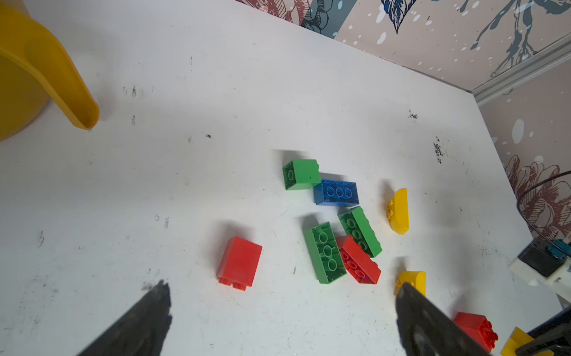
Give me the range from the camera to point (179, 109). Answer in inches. 11.4 inches
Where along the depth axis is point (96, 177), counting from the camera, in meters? 0.230 meters
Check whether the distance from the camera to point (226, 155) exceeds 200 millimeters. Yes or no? yes
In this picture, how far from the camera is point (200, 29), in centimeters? 33.9 centimeters
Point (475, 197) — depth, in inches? 21.2 inches
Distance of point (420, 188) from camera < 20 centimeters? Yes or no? no
